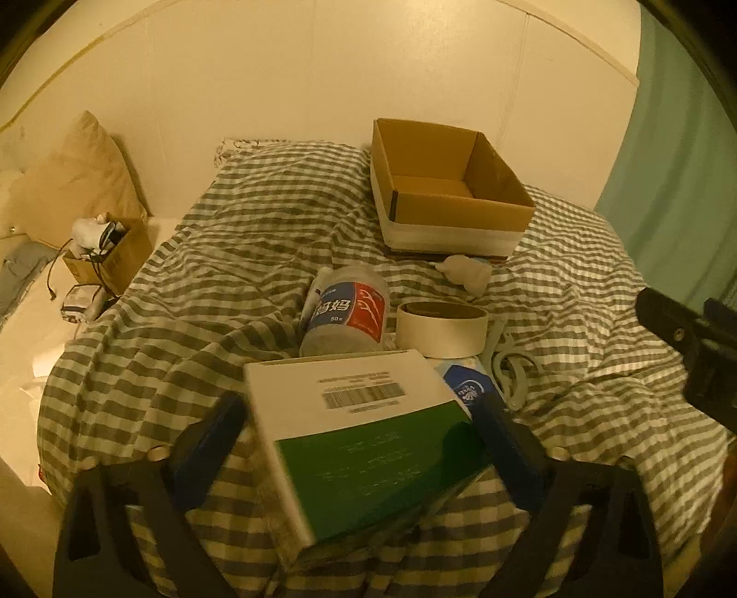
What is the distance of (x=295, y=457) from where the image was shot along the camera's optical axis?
0.078 metres

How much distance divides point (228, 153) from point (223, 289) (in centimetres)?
40.1

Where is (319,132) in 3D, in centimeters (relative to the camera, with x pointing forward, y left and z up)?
(47.1, 7.6, 35.9)

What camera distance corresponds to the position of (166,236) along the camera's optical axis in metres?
0.562

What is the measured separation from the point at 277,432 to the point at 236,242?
0.311 m

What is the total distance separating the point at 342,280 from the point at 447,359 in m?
0.102

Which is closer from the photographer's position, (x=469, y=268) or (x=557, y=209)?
(x=469, y=268)

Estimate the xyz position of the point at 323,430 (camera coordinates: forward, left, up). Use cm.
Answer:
(8.9, 1.2, -3.9)

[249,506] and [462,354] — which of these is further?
[462,354]

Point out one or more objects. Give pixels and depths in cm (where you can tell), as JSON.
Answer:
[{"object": "pillow", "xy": [78, 180]}, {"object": "blue packet", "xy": [468, 389], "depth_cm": 17.5}]

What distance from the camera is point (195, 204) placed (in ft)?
1.215

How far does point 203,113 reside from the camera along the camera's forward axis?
422 mm

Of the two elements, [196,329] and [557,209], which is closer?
[196,329]

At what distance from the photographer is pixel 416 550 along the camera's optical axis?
109mm

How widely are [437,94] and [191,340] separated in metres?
0.545

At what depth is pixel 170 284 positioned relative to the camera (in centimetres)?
25.8

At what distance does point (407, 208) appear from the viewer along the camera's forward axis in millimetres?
279

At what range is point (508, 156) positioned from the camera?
461mm
